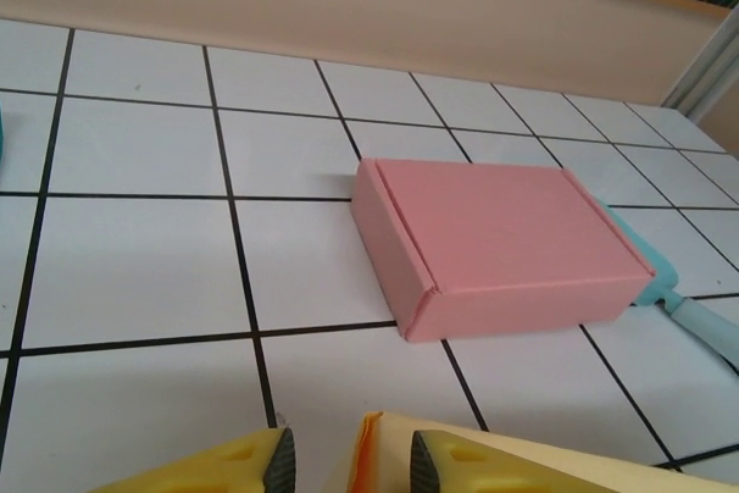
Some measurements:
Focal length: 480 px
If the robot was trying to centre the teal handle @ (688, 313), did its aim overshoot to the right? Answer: No.
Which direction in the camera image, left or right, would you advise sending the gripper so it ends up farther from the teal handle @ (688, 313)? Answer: Left.
